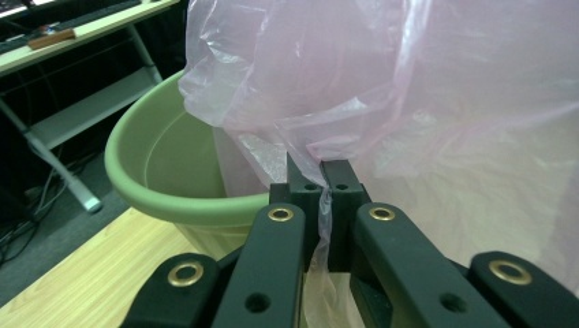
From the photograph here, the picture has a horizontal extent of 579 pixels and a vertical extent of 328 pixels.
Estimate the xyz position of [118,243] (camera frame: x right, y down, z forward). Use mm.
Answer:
(-230, 107, 395)

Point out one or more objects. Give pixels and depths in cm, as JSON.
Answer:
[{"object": "pink plastic bag", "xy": [381, 88], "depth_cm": 12.0}]

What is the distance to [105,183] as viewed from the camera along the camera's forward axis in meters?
1.655

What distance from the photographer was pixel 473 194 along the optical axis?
4.90 inches

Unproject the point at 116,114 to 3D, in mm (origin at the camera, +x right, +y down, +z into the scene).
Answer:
(-1154, -335, 1969)

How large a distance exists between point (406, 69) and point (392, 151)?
0.123 ft

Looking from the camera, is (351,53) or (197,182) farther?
(197,182)

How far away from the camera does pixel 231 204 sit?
125 millimetres

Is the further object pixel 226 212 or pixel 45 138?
pixel 45 138

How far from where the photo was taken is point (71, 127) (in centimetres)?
163.1

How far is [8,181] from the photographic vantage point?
1471 mm

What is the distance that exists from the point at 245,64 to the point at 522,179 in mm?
128

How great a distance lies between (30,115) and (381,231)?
2030mm

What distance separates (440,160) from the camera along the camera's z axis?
12.1cm

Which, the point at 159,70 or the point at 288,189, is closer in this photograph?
the point at 288,189

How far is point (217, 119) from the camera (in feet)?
0.454

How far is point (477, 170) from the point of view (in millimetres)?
123

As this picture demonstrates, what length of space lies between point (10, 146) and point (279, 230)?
199.4 cm
